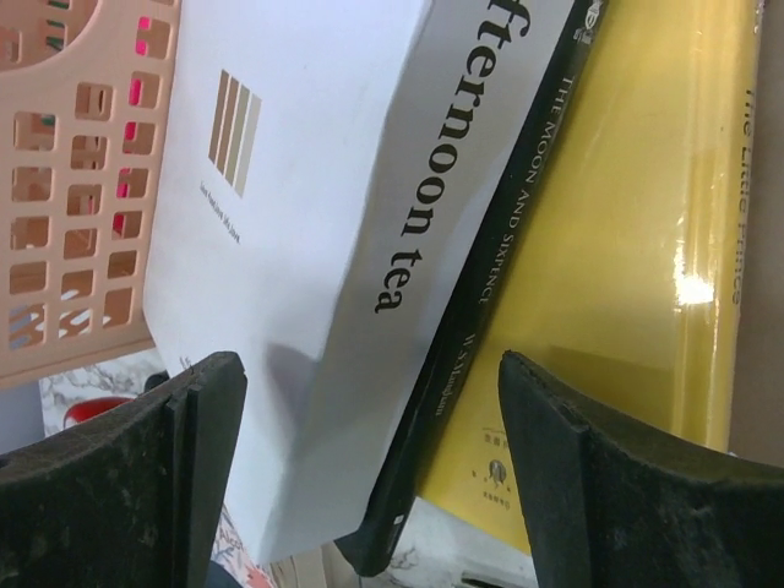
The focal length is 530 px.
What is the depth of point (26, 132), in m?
0.192
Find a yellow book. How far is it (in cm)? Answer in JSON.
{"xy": [616, 305], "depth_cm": 13.7}
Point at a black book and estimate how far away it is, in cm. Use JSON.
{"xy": [368, 545], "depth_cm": 20.2}
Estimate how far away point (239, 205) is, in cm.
17.0
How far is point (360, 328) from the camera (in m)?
0.141
